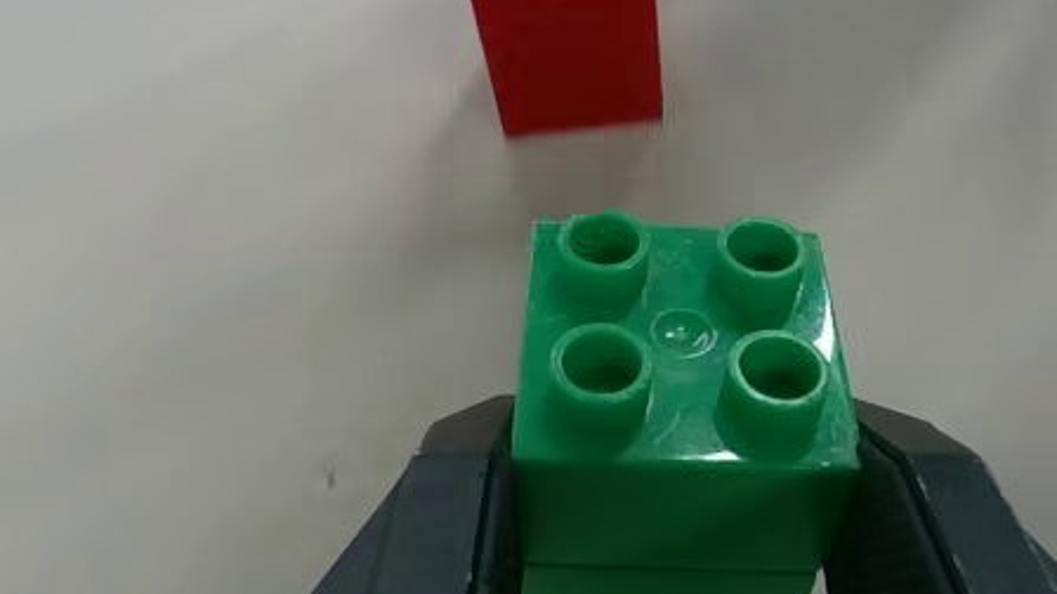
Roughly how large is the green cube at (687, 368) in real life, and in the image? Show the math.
Real size ≈ 3.4 cm
Opposite edges: (678, 568), (694, 229)
Size in pixels = √((694 - 678)² + (568 - 229)²) = 339 px
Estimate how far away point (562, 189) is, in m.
0.173
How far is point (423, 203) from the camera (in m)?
0.176
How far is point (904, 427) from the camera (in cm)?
8.1
